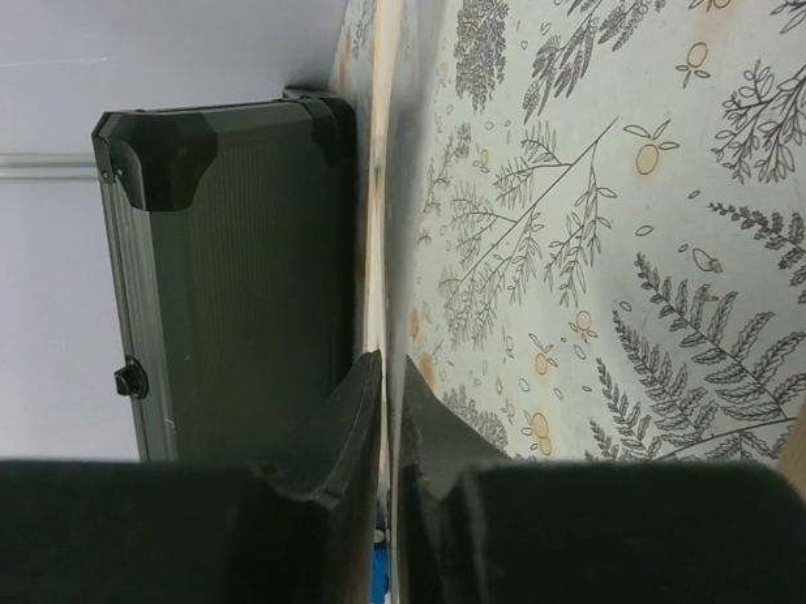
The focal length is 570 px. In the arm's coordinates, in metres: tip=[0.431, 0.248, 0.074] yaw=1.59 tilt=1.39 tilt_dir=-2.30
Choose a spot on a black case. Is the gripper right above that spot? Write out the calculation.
Black case: at (226, 179)
Going straight down, the gripper lands at: (620, 349)
Offset right in the image ≈ -0.230 m
Offset up in the image ≈ 0.063 m
Image right, in the arm's axes = (cos(yaw), sin(yaw)) = (cos(1.59), sin(1.59)) = (-0.019, 1.000)
Image up, in the arm's axes = (-sin(yaw), cos(yaw)) = (-1.000, -0.019)
Move = offset right × image right + offset up × image up = -0.230 × (-0.019, 1.000) + 0.063 × (-1.000, -0.019) = (-0.059, -0.231) m
Goal = tip + move = (0.431, 0.248) + (-0.059, -0.231) = (0.372, 0.017) m
Distance to move = √((-0.059)² + (-0.231)²) = 0.238 m
Lined up (within 0.02 m)? 0.238 ≥ 0.02, so no
